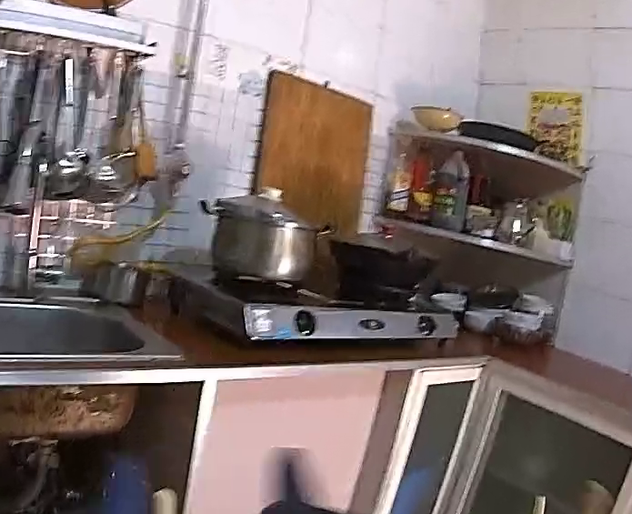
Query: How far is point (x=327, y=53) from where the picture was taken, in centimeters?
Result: ~175.4 centimeters.
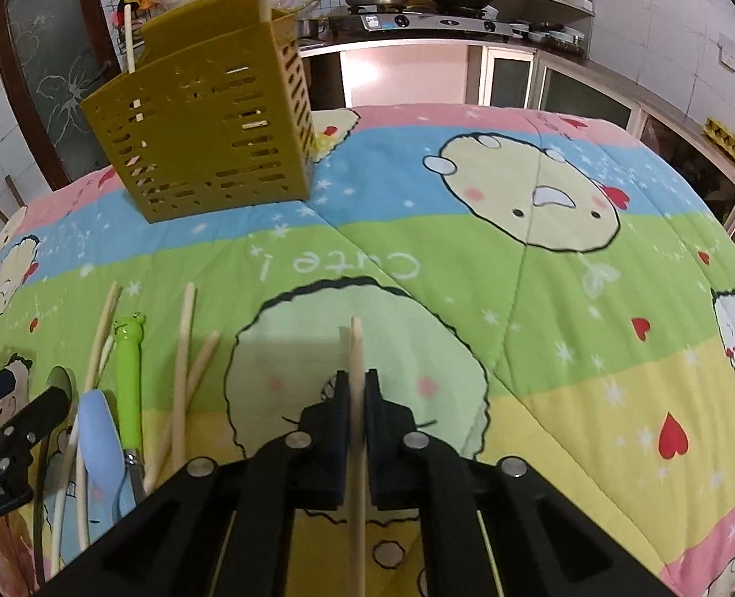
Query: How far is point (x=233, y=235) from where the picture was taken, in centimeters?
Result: ~19.8 centimeters.
